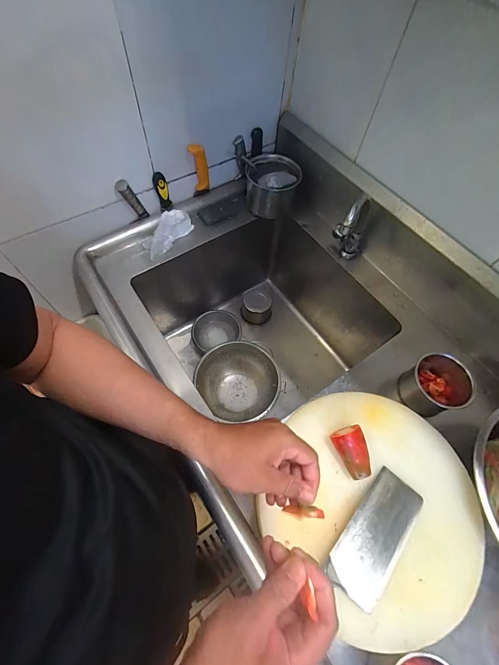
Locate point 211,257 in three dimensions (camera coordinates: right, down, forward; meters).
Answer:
(-0.116, -0.228, 0.931)

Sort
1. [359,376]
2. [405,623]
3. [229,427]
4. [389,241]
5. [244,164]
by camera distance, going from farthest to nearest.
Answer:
[244,164]
[389,241]
[359,376]
[405,623]
[229,427]

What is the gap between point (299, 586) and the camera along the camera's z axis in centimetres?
27.1

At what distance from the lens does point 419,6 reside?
512 mm

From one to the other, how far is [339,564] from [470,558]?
7.84 inches

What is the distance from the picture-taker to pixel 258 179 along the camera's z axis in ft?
2.683

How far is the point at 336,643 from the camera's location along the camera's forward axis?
0.483m

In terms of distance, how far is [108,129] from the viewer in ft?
2.287

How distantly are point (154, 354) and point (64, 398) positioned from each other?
1.114ft

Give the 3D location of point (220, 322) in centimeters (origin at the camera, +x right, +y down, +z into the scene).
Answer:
(-10.0, -3.5, 106.5)

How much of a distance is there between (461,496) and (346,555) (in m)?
0.213

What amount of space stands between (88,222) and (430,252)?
84.1 centimetres

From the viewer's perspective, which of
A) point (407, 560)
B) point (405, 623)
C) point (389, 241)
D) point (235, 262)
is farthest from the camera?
point (235, 262)

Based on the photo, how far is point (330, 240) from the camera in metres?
0.864

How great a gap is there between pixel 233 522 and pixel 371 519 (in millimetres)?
224

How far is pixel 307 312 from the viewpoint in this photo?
1.105 metres

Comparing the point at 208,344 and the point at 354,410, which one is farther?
the point at 208,344

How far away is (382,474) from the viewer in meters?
0.529

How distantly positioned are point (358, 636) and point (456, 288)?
2.304 ft

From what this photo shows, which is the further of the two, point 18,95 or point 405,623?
point 18,95

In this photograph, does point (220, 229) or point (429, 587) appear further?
point (220, 229)

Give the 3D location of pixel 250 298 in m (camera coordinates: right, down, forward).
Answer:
(0.004, -0.117, 1.073)

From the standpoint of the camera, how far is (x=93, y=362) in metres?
0.359
